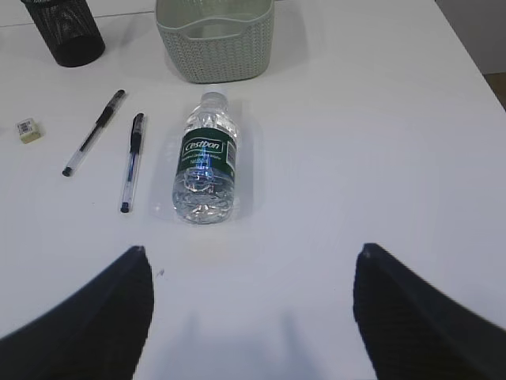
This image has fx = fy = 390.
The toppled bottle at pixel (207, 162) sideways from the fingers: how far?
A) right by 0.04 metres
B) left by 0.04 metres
B) left by 0.04 metres
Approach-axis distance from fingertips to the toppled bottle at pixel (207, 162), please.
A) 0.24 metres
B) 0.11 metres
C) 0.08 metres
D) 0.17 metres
A) 0.24 metres
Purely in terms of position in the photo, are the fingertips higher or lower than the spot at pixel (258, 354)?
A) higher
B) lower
A) higher
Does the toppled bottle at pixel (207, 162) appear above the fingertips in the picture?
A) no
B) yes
B) yes
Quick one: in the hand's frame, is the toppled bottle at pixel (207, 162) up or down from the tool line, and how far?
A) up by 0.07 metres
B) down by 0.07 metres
B) down by 0.07 metres
